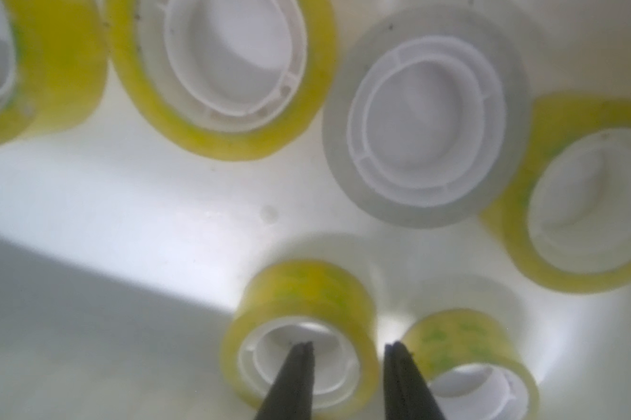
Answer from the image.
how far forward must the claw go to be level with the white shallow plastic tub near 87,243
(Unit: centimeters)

1.9cm.

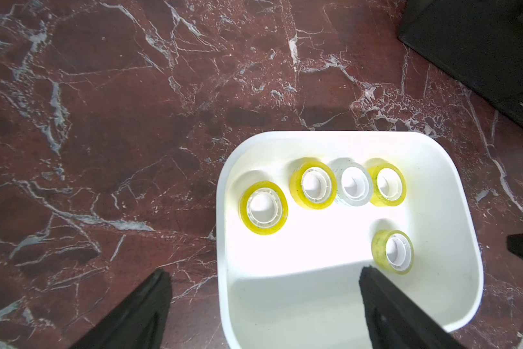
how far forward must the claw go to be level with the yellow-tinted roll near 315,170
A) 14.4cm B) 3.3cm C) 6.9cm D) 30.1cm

A) 14.4cm

